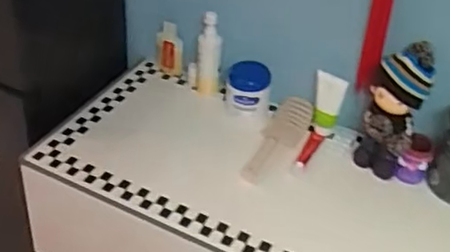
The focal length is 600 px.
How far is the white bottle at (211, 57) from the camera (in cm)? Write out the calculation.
Opposite edges: (211, 11), (207, 94)
Real size ≈ 17.7 cm
Size in the image = √((211 − 207)² + (94 − 11)²) = 83 px
Depth = focal length × real size / size in the image = 600 × 17.7 / 83 = 128.0 cm
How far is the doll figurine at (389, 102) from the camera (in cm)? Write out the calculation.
Opposite edges: (426, 40), (376, 176)
Real size ≈ 26.9 cm
Size in the image = √((426 − 376)² + (176 − 40)²) = 145 px
Depth = focal length × real size / size in the image = 600 × 26.9 / 145 = 111.3 cm
